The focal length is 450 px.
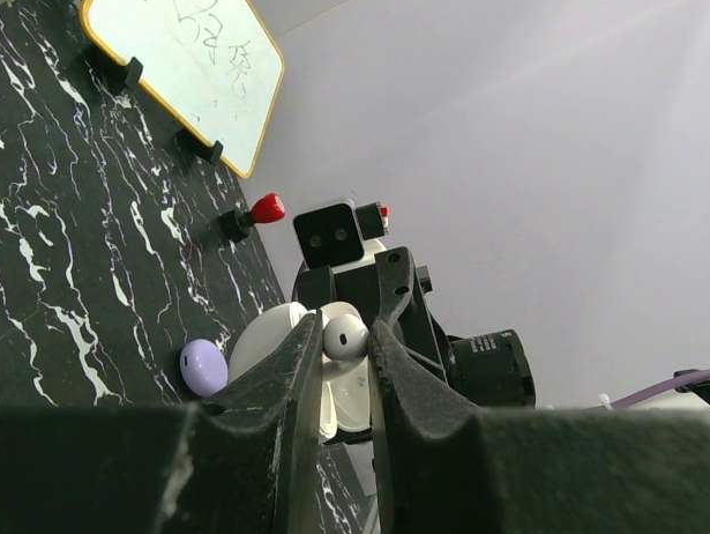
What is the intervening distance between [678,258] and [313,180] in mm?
525

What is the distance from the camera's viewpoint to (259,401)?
81 mm

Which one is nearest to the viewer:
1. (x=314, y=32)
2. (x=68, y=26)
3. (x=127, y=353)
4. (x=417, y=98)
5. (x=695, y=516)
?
(x=695, y=516)

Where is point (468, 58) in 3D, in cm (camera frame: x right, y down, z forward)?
(17.0, -31.2, 68.0)

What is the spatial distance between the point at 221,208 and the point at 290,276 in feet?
0.55

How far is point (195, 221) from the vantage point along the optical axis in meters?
0.51

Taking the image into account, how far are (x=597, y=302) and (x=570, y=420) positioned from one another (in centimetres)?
66.9

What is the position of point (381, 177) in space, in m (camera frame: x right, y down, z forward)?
(0.041, -0.138, 0.701)

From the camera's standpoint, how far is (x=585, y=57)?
2.083 feet

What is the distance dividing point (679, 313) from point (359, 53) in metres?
0.59

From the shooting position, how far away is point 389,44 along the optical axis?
711mm

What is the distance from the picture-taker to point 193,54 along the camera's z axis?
0.52m

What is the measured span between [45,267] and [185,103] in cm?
30.5

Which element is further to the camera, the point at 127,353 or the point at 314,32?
the point at 314,32

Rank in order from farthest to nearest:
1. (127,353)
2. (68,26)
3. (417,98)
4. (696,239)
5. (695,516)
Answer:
(417,98), (696,239), (68,26), (127,353), (695,516)

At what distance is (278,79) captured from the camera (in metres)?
0.69

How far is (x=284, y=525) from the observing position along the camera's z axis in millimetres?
56

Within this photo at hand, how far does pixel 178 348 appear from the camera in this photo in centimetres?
37.7

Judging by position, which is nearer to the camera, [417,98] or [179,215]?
[179,215]

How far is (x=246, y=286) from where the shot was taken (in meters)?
0.56

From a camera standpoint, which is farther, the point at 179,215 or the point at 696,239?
the point at 696,239

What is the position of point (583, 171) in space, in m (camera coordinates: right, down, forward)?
(0.317, -0.132, 0.629)

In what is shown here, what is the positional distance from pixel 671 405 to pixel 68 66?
56.4cm
